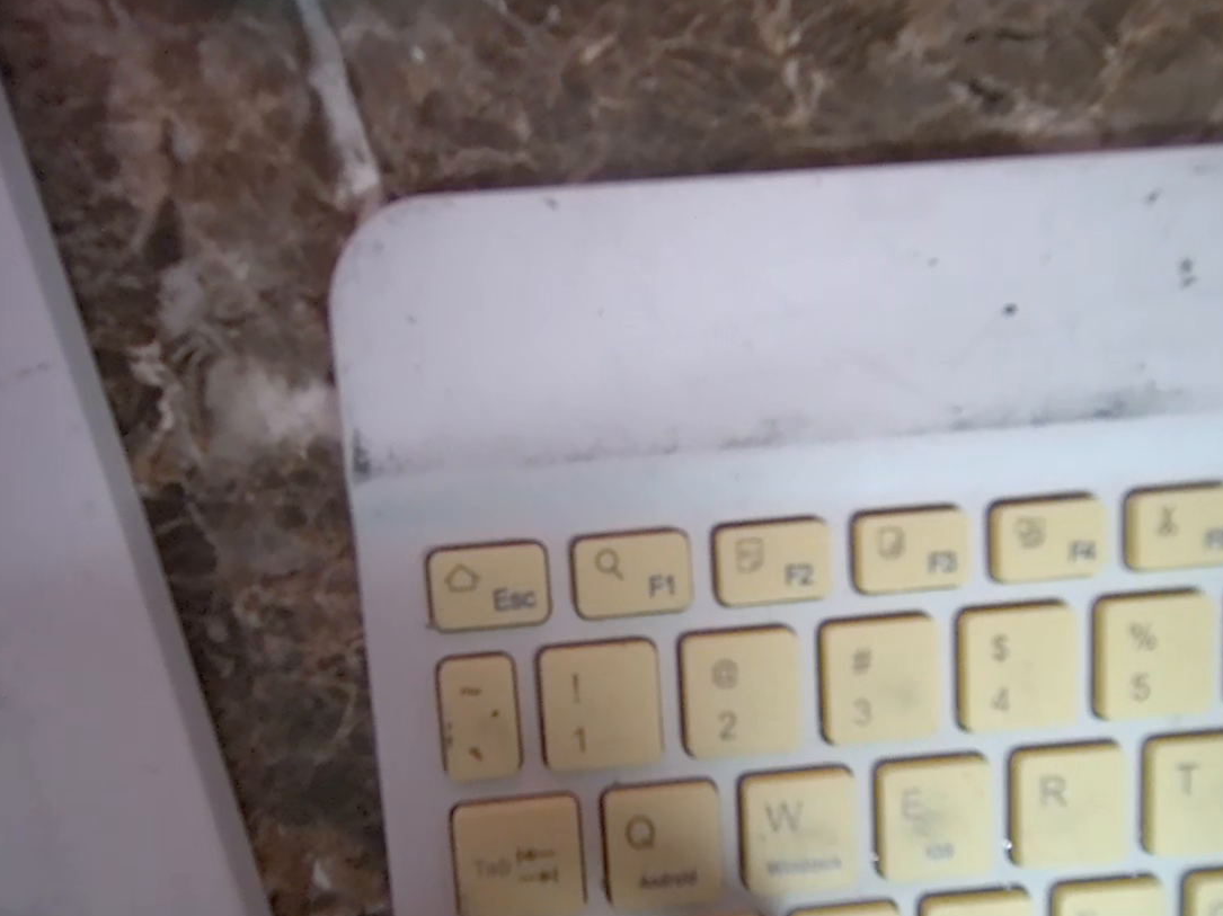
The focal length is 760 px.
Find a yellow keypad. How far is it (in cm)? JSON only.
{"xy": [911, 545], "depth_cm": 8.7}
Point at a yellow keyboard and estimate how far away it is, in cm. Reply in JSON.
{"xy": [1181, 747], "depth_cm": 8.9}
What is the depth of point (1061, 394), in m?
0.088
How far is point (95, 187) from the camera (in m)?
0.083
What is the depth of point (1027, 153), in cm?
9.0
